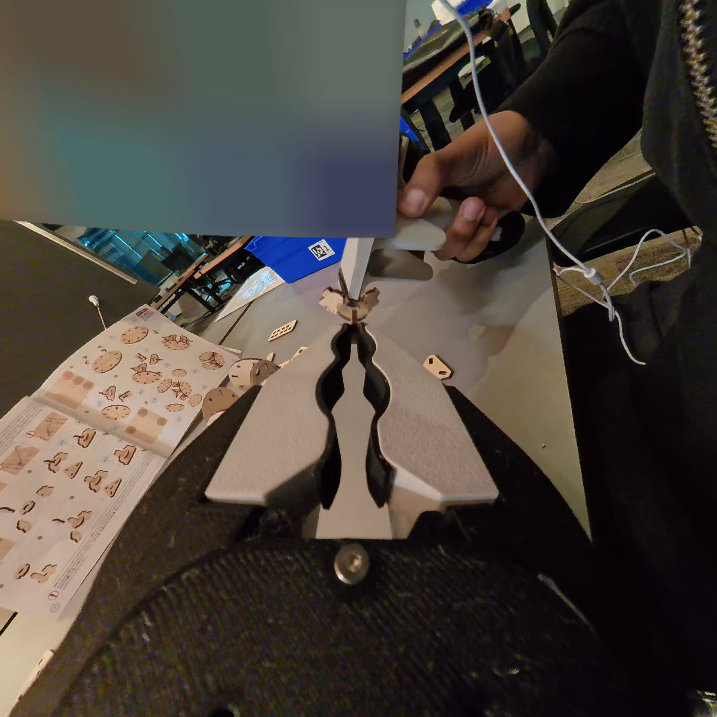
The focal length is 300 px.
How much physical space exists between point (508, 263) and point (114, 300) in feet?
1.838

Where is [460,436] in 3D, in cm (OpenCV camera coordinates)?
(2.7, 2.0, 7.8)

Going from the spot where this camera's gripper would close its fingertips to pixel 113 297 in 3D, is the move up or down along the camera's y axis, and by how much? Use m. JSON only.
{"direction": "up", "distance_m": 0.082}

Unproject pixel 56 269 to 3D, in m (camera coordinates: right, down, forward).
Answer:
(-0.458, -0.135, 0.455)

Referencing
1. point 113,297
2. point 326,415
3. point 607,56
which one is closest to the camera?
point 326,415

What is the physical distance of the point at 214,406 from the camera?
0.288 metres

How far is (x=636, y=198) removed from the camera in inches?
11.08

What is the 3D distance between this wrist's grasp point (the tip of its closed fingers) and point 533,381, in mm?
106

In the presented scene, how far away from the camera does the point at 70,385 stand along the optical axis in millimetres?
377

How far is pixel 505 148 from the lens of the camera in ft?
0.697

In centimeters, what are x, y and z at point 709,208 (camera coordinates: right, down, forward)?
(13.6, -5.8, 11.6)

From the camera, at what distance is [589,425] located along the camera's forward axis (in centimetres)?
14.9

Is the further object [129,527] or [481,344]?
[481,344]

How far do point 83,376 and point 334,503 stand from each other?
0.391 m

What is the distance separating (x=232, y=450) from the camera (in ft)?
0.244

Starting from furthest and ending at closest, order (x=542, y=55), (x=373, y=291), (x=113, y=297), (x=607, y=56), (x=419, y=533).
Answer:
(x=542, y=55)
(x=113, y=297)
(x=607, y=56)
(x=373, y=291)
(x=419, y=533)

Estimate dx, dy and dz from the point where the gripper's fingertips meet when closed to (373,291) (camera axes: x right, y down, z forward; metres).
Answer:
(0.008, -0.023, 0.013)

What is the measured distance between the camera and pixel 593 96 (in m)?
0.216

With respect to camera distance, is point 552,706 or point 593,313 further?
point 593,313

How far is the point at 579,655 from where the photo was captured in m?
0.041

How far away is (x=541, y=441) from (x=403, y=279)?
12.5 centimetres

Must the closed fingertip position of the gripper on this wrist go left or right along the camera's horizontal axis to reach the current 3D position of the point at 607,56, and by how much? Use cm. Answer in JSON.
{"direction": "right", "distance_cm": 17.3}

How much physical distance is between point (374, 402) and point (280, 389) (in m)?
0.035

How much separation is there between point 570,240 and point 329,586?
37.4 centimetres

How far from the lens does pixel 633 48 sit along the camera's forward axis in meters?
0.204

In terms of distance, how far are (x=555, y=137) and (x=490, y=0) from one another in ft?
7.484

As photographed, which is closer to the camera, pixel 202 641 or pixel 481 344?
pixel 202 641
